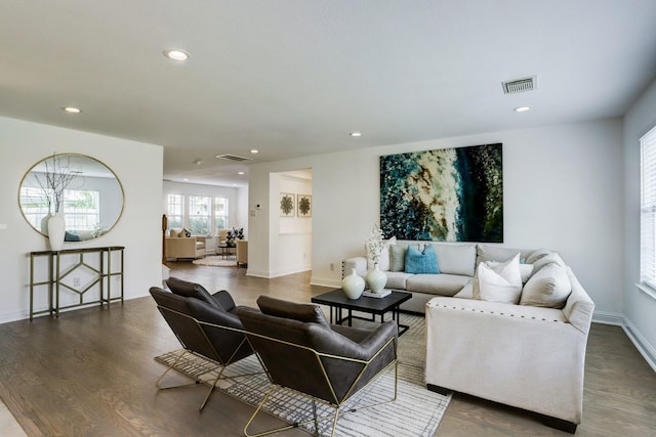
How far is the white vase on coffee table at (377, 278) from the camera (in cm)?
377.3
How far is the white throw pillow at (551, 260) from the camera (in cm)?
351.7
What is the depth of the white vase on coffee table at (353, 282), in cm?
357.0
